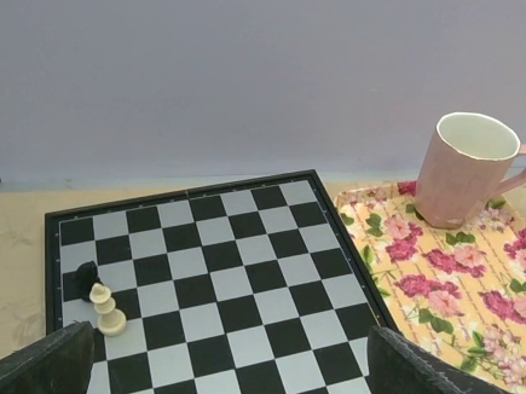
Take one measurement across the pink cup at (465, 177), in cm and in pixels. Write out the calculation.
Real size ≈ 12.7 cm
Edge pixels: (433, 225), (503, 123)
Size in pixels = √((503 − 433)² + (225 − 123)²) = 124 px
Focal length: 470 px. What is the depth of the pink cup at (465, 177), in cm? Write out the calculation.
Depth = focal length × real size ÷ size in pixels = 470 × 12.7 ÷ 124 = 48.1 cm
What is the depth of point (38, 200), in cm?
55.6
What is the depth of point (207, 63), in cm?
50.3
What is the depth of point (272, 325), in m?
0.440
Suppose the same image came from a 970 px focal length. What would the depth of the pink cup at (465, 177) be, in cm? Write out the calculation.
Depth = focal length × real size ÷ size in pixels = 970 × 12.7 ÷ 124 = 99.3 cm
